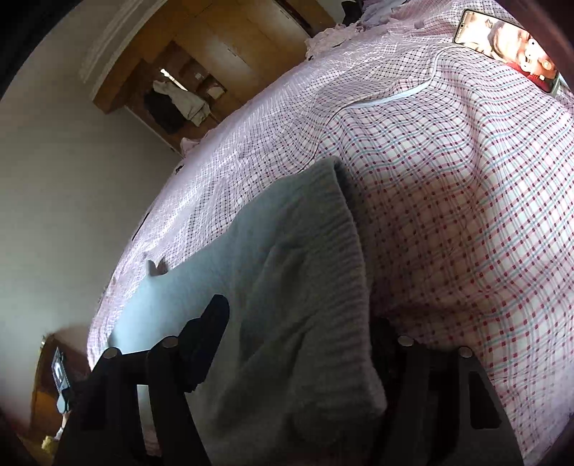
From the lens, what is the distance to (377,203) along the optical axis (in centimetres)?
10.9

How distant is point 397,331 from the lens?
82 millimetres

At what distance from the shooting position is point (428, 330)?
0.073 m

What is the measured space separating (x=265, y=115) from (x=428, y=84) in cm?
31.4

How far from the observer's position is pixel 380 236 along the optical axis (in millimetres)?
103

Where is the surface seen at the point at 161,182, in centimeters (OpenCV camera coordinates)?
(-171.8, -77.8, 261.4)

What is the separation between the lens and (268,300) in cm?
10.6

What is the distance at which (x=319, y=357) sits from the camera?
2.89 inches

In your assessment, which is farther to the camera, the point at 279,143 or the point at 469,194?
the point at 279,143

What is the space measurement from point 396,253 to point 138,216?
264.8 centimetres

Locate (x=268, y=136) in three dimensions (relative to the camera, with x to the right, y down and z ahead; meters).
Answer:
(-0.025, -0.145, 0.285)

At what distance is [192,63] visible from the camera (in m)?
2.098

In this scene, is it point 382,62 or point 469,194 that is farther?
point 382,62

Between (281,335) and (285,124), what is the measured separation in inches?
10.33

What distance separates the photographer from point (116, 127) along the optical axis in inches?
84.90

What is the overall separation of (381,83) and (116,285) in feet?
2.726

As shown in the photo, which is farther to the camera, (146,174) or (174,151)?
(174,151)
